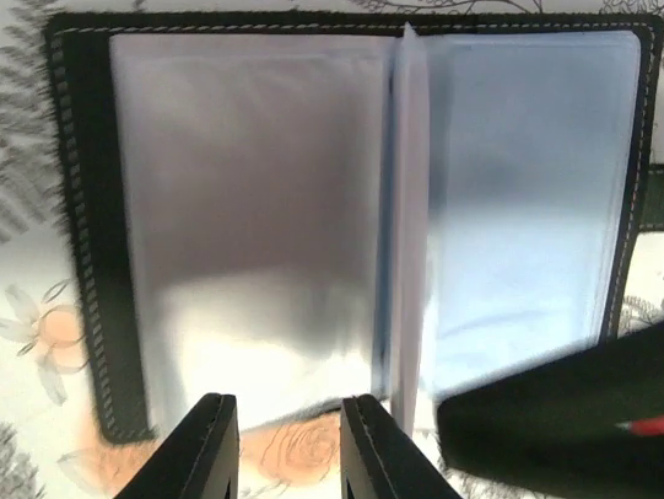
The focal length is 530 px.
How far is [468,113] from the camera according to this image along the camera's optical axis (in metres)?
0.14

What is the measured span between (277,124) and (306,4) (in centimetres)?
2.8

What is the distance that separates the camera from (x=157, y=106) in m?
0.12

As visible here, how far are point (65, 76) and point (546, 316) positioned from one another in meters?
0.14

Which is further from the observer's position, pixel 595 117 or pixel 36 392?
pixel 595 117

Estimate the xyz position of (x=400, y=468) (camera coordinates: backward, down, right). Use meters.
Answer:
(-0.067, 0.027, 0.008)

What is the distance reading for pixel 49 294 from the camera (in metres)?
0.12

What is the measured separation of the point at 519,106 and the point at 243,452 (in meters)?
0.12

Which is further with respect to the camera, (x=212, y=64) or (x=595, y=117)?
(x=595, y=117)

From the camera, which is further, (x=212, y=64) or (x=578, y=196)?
(x=578, y=196)

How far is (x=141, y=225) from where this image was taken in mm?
122

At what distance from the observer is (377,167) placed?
134 mm

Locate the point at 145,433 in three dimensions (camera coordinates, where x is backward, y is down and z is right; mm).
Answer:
(-139, 49, -50)

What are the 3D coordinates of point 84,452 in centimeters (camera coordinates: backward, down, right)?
(-13.6, 5.3, -6.5)

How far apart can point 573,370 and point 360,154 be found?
71mm

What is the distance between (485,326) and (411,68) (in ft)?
0.24

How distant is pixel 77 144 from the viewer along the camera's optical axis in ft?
0.37

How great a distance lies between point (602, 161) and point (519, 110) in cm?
3.3

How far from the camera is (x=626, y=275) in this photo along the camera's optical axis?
0.580ft

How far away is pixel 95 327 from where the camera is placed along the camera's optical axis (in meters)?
0.13

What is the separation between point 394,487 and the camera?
6.3 centimetres
